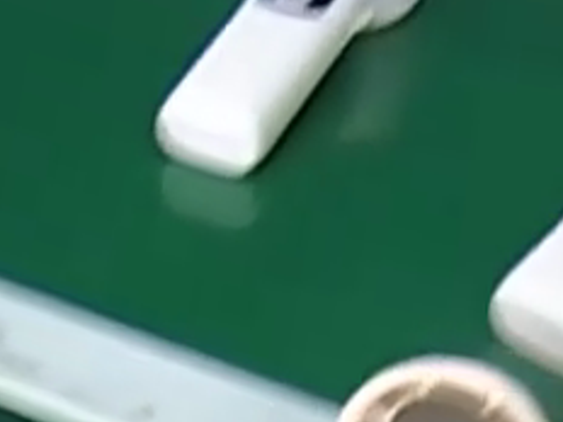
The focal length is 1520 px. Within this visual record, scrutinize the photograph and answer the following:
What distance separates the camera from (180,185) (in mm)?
586

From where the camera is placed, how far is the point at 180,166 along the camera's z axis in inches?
22.98

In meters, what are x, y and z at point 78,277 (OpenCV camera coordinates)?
(-0.104, 0.034, 0.791)

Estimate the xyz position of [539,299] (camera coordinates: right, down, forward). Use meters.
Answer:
(0.083, 0.029, 0.490)

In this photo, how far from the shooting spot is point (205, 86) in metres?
0.571

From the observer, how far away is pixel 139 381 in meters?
0.483

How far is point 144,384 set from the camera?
0.483 meters

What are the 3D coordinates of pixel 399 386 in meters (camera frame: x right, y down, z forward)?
(0.032, 0.047, 0.407)

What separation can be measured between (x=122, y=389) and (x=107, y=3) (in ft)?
1.266

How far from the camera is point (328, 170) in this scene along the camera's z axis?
0.650 metres

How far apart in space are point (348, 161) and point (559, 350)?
19.7 cm

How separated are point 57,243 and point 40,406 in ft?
1.070

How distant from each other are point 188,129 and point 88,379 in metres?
0.122

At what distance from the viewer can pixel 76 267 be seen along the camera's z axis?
791 millimetres

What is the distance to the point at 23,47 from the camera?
2.570ft

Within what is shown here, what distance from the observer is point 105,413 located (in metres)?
0.466
